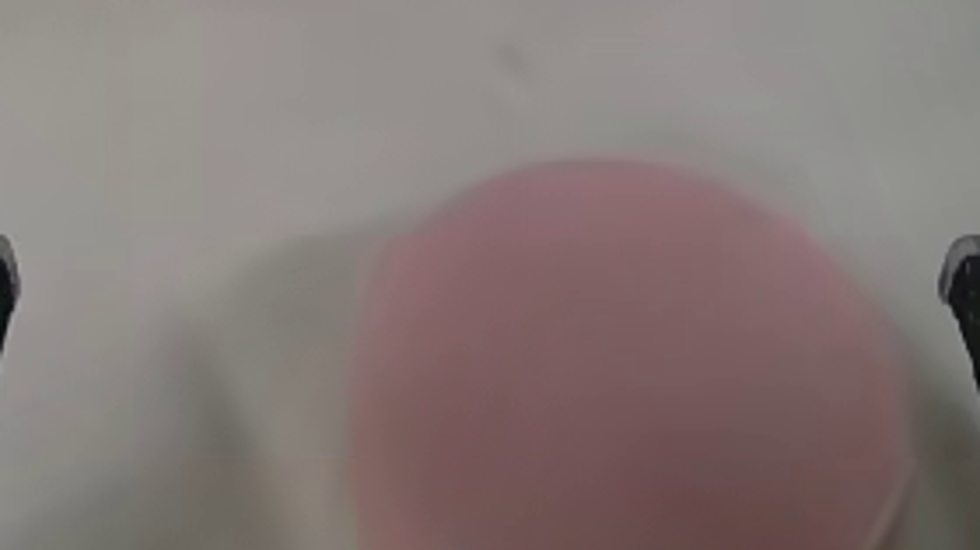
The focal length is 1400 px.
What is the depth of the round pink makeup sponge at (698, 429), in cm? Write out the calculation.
Real size ≈ 4.9 cm
Endpoints: (351, 429), (904, 429)
Apparent size = 904 - 351 = 553 px
Distance from the camera = focal length · real size / apparent size = 1400 · 4.9 / 553 = 12.4 cm
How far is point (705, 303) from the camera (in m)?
0.13
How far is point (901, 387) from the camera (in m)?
0.14
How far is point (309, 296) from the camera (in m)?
0.14
